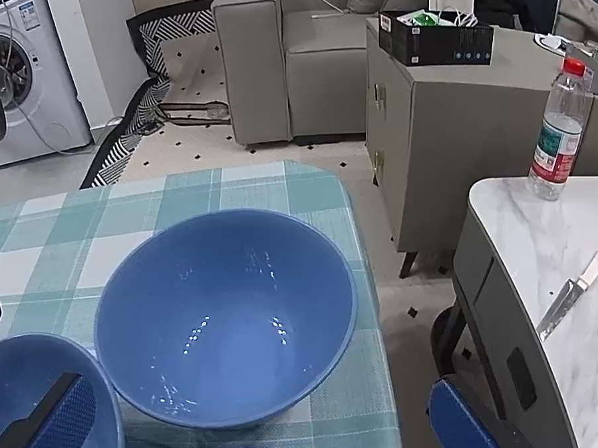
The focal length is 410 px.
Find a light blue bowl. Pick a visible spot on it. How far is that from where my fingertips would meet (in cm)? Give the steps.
Where the fingertips would meet: at (265, 377), depth ~ 12.9 cm
Light blue bowl: at (227, 316), depth ~ 31.8 cm
Forward = object depth - fingertip depth = 31.8 - 12.9 = 18.9 cm
Right of the fingertips ~ -2.8 cm
Down from the fingertips ~ 0.4 cm
Distance = sqrt(forward**2 + right**2 + down**2) = sqrt(18.9**2 + (-2.8)**2 + 0.4**2) = 19.1 cm
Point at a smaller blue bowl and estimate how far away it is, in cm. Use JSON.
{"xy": [4, 381], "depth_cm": 24.6}
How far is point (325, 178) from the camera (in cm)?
45.7
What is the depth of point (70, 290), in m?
0.392
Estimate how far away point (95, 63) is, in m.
1.320
